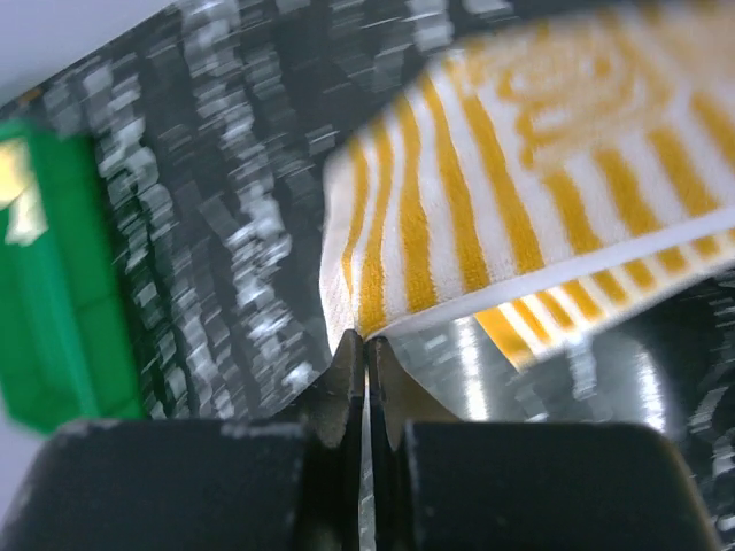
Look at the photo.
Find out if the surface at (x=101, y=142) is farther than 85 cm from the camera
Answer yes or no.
No
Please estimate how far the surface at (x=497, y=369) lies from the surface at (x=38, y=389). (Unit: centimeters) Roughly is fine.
66 cm
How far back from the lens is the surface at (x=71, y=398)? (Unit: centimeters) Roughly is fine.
62 cm
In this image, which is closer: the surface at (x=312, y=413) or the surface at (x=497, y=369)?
The surface at (x=312, y=413)
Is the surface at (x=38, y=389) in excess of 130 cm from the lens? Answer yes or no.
No
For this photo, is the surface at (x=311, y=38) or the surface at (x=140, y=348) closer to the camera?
The surface at (x=311, y=38)
